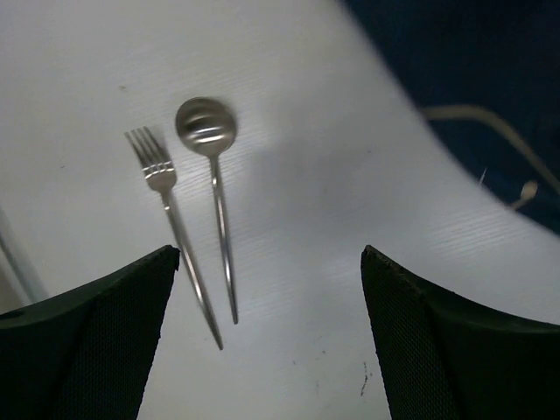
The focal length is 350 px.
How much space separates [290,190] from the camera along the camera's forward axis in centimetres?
30.6

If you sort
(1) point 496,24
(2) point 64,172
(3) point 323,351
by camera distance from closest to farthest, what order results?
(1) point 496,24, (2) point 64,172, (3) point 323,351

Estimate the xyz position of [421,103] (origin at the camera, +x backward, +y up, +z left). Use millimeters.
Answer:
(-287, 92, -119)

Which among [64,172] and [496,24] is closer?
[496,24]

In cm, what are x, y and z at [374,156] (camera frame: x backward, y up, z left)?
(-29.8, 4.9, -8.2)

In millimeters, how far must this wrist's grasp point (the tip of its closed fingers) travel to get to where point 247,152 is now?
167

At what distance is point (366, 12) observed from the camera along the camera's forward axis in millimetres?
271

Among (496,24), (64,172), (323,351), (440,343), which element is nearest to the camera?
(440,343)

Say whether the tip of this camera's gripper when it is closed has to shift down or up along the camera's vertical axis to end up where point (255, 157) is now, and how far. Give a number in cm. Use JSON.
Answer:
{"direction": "up", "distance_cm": 6.5}

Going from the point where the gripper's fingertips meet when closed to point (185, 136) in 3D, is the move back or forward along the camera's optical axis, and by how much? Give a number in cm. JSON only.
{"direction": "forward", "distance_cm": 13.2}

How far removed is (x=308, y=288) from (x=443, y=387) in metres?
0.255

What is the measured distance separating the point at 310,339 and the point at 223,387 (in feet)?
0.346

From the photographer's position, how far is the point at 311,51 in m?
0.279

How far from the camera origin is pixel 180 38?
0.279 m

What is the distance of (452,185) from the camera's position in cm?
30.2

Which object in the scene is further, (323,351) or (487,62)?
(323,351)

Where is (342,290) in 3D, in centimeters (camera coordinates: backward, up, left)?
(-32.7, -7.4, -6.0)

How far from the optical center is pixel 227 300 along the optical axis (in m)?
0.332

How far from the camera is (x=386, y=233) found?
0.313 metres

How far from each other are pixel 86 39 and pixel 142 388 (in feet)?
0.930

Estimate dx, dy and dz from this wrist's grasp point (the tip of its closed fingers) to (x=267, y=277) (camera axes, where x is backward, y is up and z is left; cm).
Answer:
(-17.6, -4.4, 0.6)

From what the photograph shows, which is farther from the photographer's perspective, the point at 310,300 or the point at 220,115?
the point at 310,300

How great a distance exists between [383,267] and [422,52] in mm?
233

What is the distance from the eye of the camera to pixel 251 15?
274 mm

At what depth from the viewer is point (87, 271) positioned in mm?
327

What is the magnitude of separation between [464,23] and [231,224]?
10.04 inches

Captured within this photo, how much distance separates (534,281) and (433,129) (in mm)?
178
